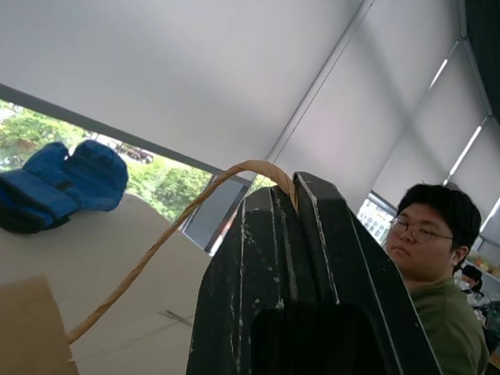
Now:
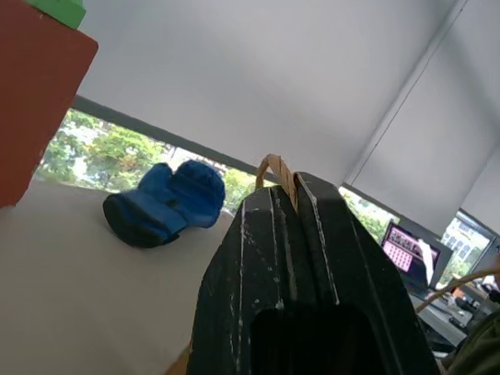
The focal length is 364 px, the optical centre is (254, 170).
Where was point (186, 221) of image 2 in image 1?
[78, 204]
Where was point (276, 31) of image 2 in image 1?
[186, 9]
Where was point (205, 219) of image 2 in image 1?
[104, 202]
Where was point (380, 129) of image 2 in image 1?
[297, 114]
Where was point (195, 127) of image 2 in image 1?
[97, 106]
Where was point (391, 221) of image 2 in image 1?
hidden
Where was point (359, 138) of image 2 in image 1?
[276, 123]
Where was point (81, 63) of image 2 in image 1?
out of view
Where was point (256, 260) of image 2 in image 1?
on the gripper
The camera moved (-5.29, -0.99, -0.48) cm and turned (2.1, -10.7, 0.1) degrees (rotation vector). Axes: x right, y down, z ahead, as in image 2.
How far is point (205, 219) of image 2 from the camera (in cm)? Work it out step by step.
Match in image 1: (104, 202)
Lens distortion: small
With the camera's turn undone = (104, 202) rotated by (-2.1, 10.7, -0.1) degrees = (178, 214)
Shift in x = 178 − 205 = -27 px
Pixels from centre = 178 − 254 = -76 px
Depth = (focal length × move right − pixels from centre × move ahead) / shift = (364 × (-5.29) − (-76) × (-0.48)) / (-27) = (-1925.56 − 36.48) / (-27) = -1962.04 / (-27) = 72.7 cm
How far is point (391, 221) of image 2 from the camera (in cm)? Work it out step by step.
Match in image 1: hidden, so can't triangulate
Depth ≈ 143.0 cm
